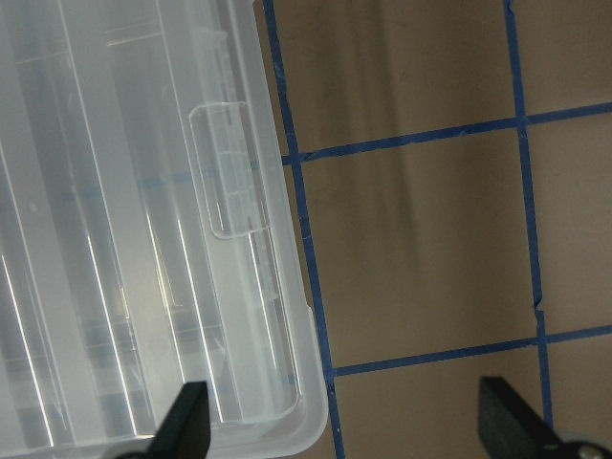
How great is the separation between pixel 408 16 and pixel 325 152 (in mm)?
157

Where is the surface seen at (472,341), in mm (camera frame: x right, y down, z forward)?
(181, 123, 489)

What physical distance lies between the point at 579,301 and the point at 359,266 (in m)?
0.243

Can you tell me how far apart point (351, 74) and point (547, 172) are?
0.750 ft

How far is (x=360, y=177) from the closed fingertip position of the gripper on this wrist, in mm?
328

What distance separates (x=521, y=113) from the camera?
456 millimetres

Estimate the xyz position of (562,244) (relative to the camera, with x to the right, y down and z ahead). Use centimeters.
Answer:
(27.2, 1.6, 47.4)

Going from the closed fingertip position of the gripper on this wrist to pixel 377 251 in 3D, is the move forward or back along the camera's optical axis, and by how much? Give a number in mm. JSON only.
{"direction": "forward", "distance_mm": 315}

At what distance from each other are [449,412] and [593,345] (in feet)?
0.572

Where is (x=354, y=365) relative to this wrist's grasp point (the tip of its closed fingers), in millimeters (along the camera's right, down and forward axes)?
(39, 93, 333)

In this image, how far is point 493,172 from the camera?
18.28 inches

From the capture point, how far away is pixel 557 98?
17.88 inches

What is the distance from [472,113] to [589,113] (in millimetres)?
121

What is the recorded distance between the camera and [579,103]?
0.455 metres

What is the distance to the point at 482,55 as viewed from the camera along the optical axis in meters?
0.449

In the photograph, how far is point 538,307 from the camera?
1.585 feet

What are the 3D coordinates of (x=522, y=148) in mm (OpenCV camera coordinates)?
(222, -84, 461)

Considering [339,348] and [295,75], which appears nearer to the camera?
[295,75]

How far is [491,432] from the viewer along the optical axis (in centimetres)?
13.6

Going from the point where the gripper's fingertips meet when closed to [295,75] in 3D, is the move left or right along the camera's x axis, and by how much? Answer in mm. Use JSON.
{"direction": "left", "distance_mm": 25}

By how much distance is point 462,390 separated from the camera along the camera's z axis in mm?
496

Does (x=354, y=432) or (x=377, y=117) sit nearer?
(x=377, y=117)

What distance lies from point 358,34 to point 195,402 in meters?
0.409

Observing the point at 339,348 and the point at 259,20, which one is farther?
the point at 339,348

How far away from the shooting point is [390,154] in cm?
46.2
